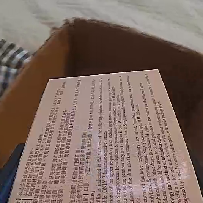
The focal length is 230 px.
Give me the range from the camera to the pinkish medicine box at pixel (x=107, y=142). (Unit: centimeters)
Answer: 10.4 cm
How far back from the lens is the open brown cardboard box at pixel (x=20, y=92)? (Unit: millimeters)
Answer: 234 mm
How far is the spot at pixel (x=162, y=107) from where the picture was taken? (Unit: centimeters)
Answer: 12.0 cm
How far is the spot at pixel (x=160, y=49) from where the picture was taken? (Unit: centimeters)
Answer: 28.6 cm
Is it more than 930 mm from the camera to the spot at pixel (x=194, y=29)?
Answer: no
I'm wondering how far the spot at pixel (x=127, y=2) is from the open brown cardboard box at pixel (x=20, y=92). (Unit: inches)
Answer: 14.1 in
